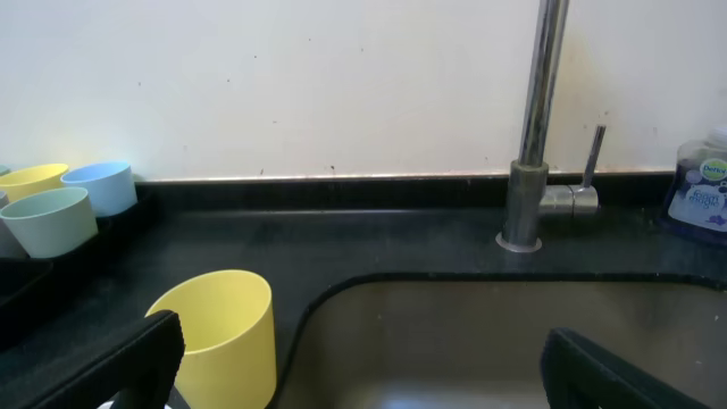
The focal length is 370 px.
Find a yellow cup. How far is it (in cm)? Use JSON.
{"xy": [216, 330], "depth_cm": 26.4}
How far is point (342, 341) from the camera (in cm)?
31.5
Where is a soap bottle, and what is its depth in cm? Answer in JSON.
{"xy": [699, 186], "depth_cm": 40.1}
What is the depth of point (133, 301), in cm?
36.8
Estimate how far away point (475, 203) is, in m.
0.493
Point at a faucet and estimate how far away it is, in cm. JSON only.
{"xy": [540, 125], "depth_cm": 36.7}
